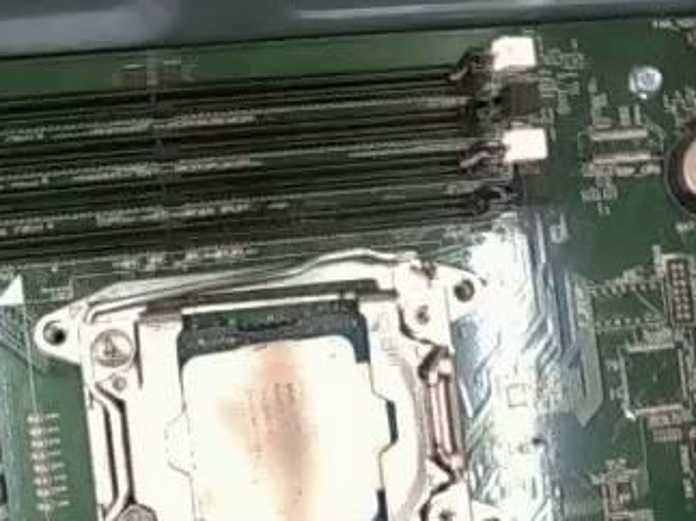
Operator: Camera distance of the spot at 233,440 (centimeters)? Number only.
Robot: 18.4
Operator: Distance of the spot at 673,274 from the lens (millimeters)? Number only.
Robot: 218
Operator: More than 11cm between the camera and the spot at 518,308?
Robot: yes
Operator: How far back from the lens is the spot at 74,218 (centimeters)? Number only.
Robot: 19.2
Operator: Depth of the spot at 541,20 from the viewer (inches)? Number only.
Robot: 8.7
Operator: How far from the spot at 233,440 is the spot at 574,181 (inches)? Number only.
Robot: 4.1
